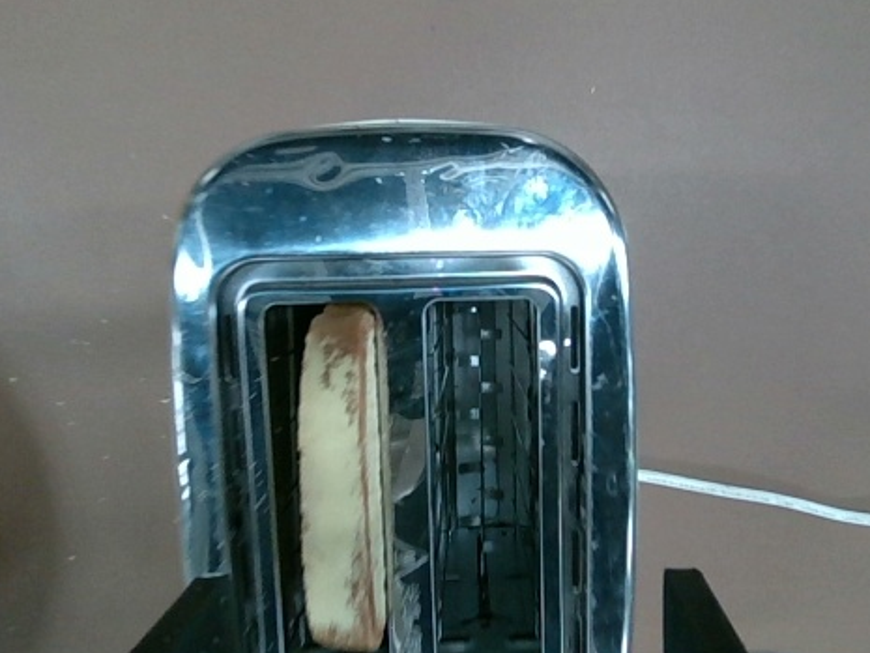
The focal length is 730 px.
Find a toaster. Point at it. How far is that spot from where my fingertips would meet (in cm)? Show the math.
Where the fingertips would meet: at (450, 584), depth ≈ 16.4 cm
Toaster: at (476, 234), depth ≈ 22.8 cm
Forward = object depth − fingertip depth = 22.8 − 16.4 = 6.4 cm
Right of the fingertips ≈ 0.4 cm
Down from the fingertips ≈ -8.7 cm
Straight-line distance = √(forward² + right² + down²) = √(6.4² + 0.4² + (-8.7)²) = 10.8 cm
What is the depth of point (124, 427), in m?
0.411
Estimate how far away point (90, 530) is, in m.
0.417
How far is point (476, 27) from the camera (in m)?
0.393
